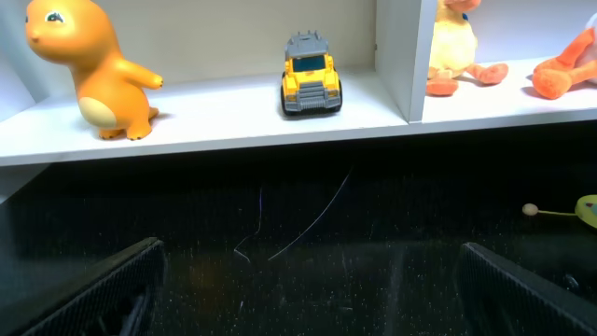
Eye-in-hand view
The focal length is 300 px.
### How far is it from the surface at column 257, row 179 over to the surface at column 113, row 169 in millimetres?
approx. 243 millimeters

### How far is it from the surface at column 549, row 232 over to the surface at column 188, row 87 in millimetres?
approx. 472 millimeters

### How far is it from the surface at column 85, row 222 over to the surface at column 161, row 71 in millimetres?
approx. 245 millimeters

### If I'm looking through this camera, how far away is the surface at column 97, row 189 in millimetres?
approx. 425 millimeters

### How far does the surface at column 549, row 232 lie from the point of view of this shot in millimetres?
approx. 285 millimeters

